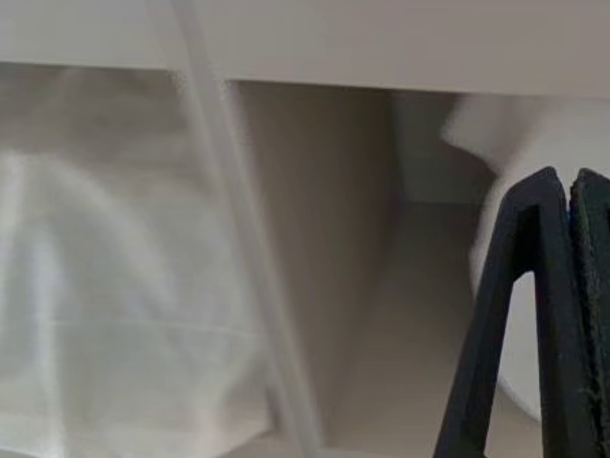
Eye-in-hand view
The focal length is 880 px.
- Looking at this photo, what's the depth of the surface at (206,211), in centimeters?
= 80.9
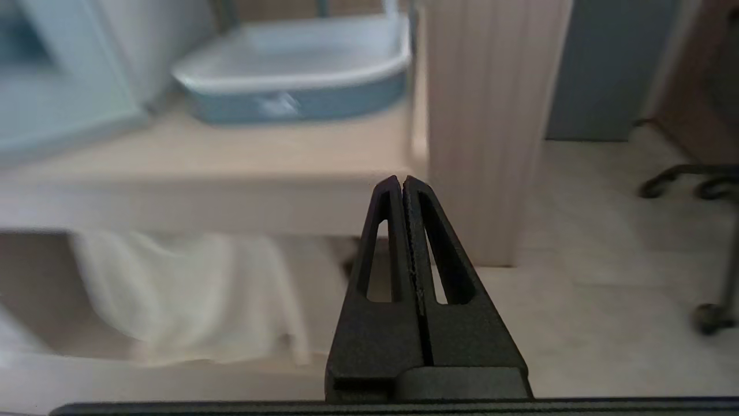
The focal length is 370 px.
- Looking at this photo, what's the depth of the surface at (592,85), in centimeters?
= 185.2
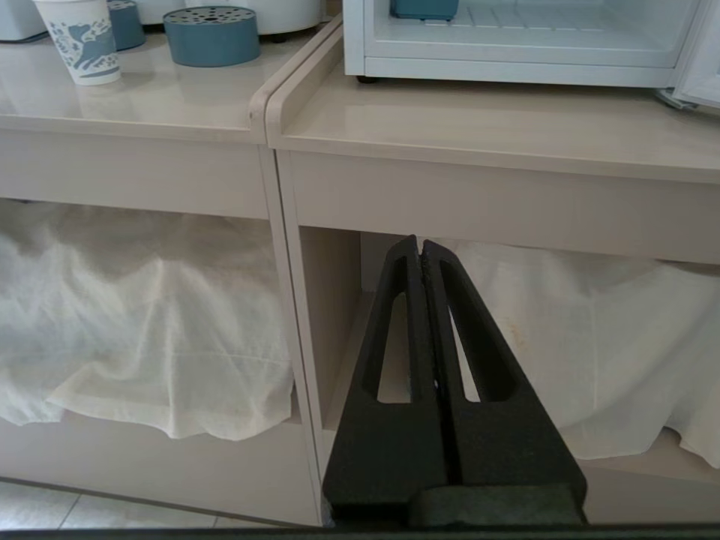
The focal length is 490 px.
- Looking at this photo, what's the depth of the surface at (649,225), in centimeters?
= 46.3
